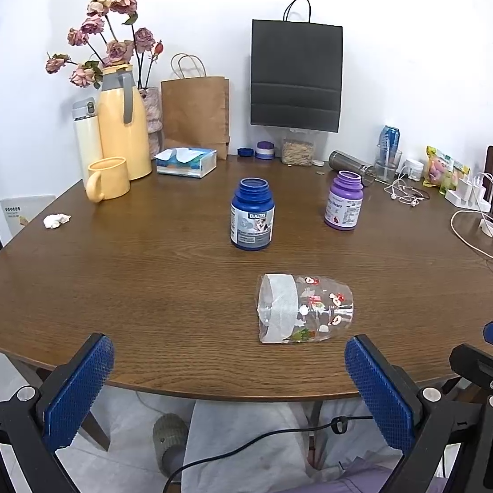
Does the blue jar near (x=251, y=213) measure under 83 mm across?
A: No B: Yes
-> B: Yes
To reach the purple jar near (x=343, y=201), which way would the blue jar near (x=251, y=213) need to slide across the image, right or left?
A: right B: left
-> A: right
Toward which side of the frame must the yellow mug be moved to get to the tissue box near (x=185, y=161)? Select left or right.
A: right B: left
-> A: right
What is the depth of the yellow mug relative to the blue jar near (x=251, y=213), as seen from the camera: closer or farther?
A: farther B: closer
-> A: farther
